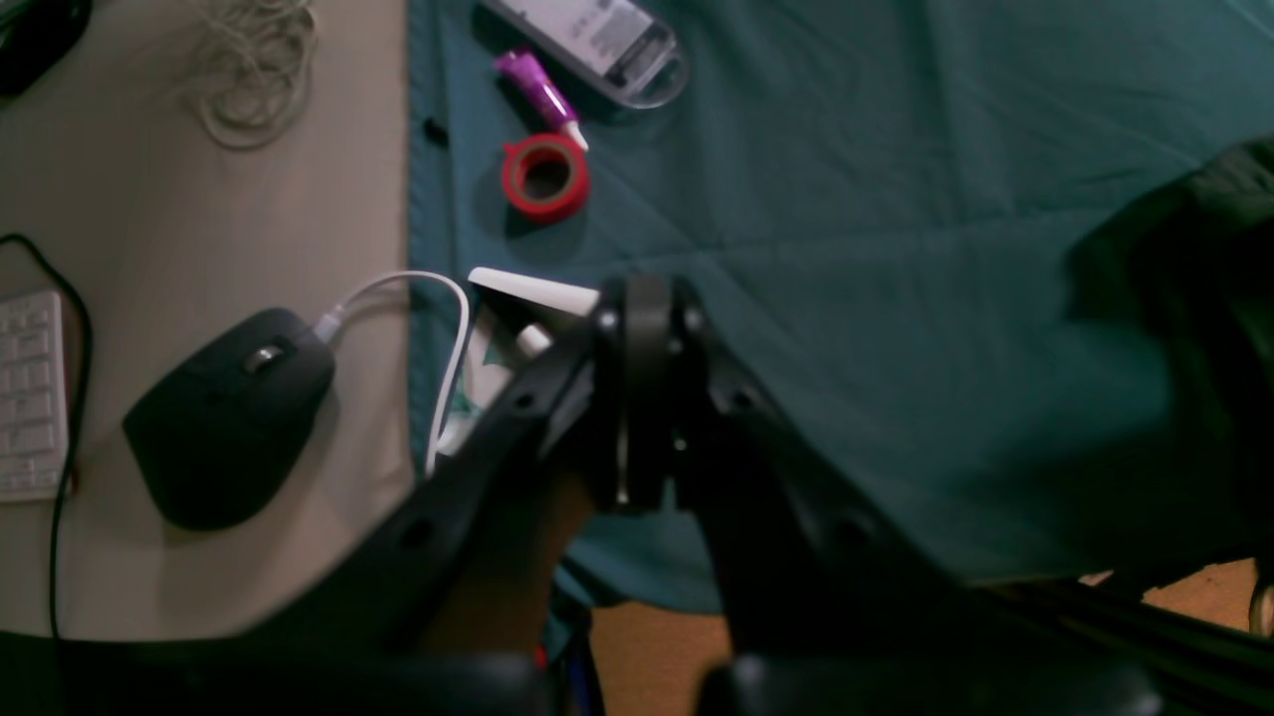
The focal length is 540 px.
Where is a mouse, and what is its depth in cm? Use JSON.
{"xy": [230, 413], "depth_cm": 27.0}
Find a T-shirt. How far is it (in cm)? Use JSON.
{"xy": [1214, 279], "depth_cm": 26.0}
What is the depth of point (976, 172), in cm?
28.2
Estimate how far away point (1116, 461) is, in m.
0.253
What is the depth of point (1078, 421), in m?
0.258
